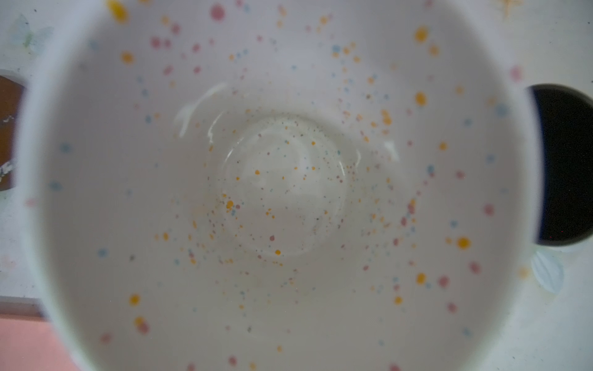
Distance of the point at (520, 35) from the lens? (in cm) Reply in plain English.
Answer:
Close to 22.0cm.
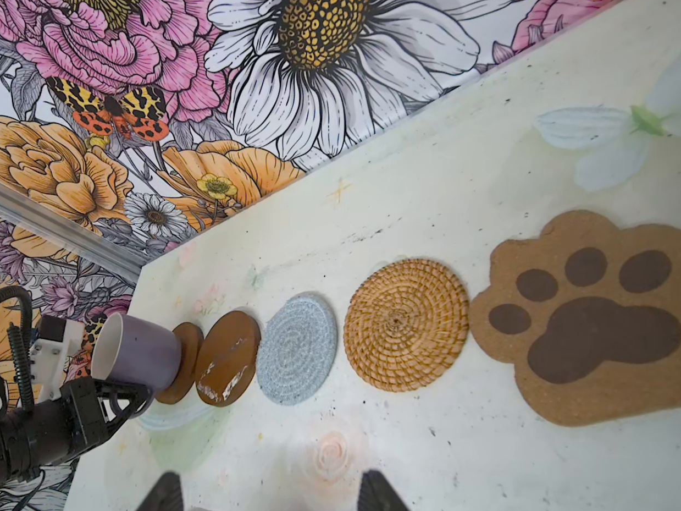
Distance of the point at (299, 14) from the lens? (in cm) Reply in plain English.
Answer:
Close to 36.8cm.
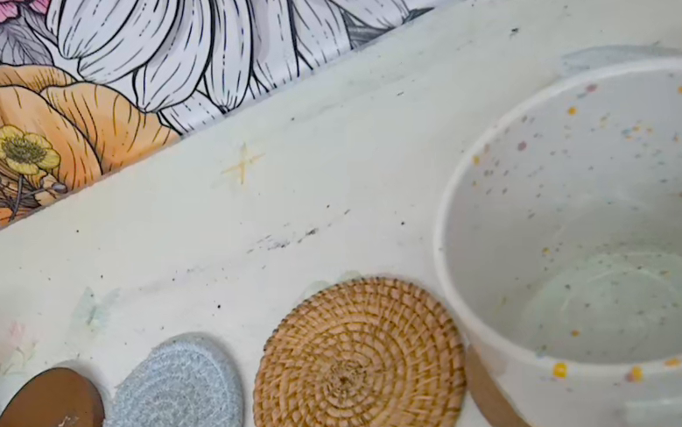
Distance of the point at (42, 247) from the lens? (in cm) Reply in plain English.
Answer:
Close to 48.1cm.
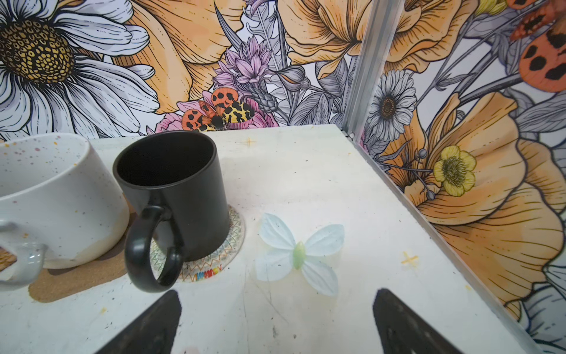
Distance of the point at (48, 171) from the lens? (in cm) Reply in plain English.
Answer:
Close to 20.1cm.
